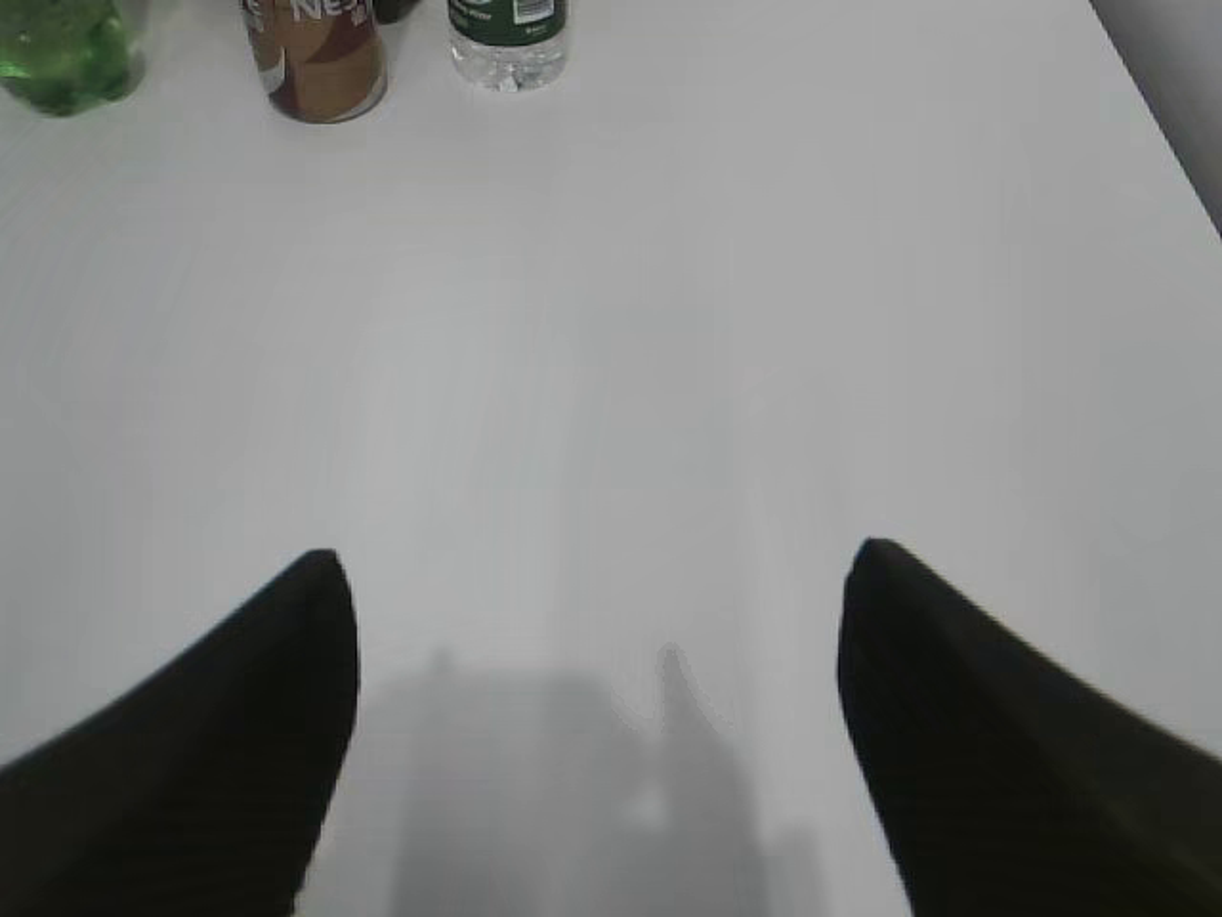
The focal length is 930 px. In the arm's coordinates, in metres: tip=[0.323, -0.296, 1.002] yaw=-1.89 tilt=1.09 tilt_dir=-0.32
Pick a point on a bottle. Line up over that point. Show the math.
Bottle: at (506, 42)
Where the gripper would land: (597, 855)
Error right in the image ≈ -0.031 m
Error up in the image ≈ 0.277 m
Image right, in the arm's axes = (cos(yaw), sin(yaw)) = (cos(-1.89), sin(-1.89)) = (-0.314, -0.949)
Image up, in the arm's axes = (-sin(yaw), cos(yaw)) = (0.949, -0.314)
Move = error right × image right + error up × image up = -0.031 × (-0.314, -0.949) + 0.277 × (0.949, -0.314) = (0.273, -0.058) m
Goal = tip + move = (0.323, -0.296) + (0.273, -0.058) = (0.596, -0.354) m
Length of the move = √(0.273² + (-0.058)²) = 0.279 m
Lined up already (within 0.02 m)? 0.279 ≥ 0.02, so no
